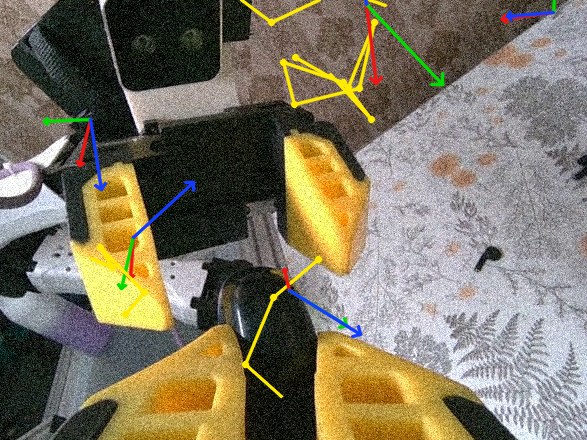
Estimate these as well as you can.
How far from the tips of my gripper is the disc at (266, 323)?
It measures 1.2 cm.
